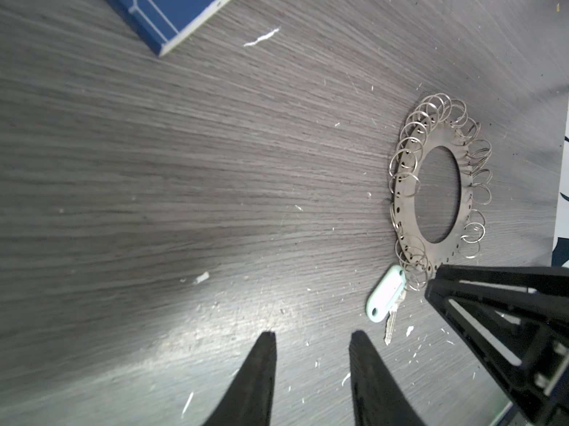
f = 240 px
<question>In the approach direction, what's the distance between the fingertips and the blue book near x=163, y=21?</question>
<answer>0.051 m ahead.</answer>
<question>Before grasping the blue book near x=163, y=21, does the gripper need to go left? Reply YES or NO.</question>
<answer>YES</answer>
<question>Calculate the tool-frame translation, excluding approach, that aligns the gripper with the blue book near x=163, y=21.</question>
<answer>It's 0.055 m to the left and 0.105 m up.</answer>
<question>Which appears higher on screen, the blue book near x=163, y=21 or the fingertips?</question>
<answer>The blue book near x=163, y=21 is higher in the image.</answer>
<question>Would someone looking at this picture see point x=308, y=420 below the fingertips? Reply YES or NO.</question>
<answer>YES.</answer>
